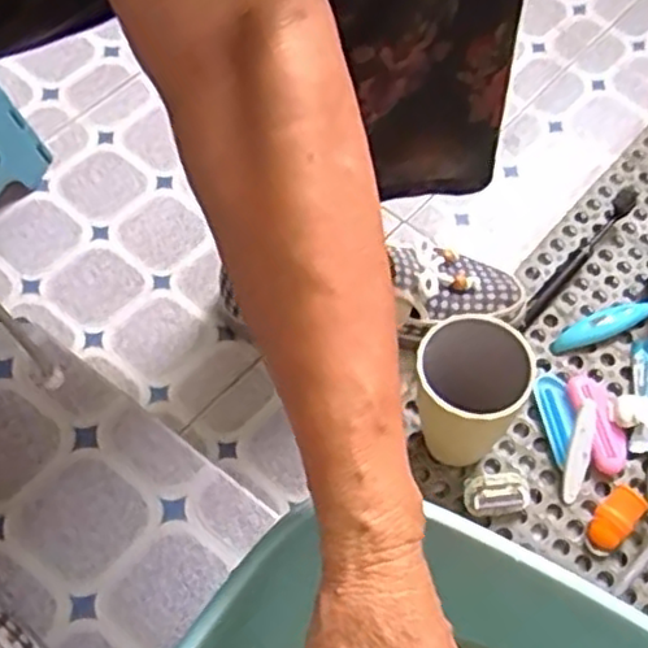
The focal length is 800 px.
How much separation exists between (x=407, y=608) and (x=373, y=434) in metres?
0.069

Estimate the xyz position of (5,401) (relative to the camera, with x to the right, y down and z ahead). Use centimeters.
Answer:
(-20.3, 5.2, 54.1)

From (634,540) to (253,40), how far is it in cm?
46.5

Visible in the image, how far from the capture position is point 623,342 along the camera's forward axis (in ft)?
2.210

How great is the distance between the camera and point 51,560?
48.6 cm

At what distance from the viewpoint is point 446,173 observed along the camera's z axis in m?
0.551

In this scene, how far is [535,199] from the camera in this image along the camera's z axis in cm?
76.3

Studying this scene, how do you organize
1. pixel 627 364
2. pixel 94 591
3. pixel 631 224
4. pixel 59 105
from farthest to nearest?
pixel 59 105 > pixel 631 224 > pixel 627 364 > pixel 94 591

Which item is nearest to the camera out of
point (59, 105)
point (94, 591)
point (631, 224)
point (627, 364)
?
point (94, 591)

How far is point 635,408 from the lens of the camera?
2.044ft

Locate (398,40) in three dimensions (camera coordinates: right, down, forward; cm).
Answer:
(4.1, -14.8, 44.7)

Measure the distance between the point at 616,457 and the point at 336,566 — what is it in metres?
0.378

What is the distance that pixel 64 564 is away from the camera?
1.592ft

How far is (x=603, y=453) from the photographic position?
0.602m

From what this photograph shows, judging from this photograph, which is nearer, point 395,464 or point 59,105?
point 395,464

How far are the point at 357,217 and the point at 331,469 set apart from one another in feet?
0.332

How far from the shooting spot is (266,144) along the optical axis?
12.61 inches

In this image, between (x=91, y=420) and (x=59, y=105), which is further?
(x=59, y=105)

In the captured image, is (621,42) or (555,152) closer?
(555,152)

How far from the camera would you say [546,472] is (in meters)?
0.612

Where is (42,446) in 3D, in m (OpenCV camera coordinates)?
(-0.176, 0.079, 0.523)

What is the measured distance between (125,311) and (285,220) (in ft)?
1.375
